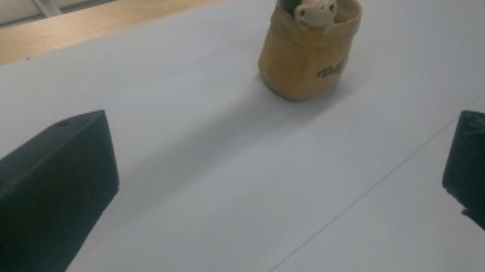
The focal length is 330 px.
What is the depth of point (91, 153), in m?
0.08
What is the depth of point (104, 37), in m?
0.35
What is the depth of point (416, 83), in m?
0.36
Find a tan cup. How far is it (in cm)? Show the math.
Location: (305, 55)
Edges: (269, 30), (347, 56)
Size in pixels = sqrt((347 - 269)^2 + (56 - 30)^2) = 82 px
True size ≈ 7.4 cm
Depth = focal length * true size / size in pixels = 330 * 7.4 / 82 = 29.8 cm
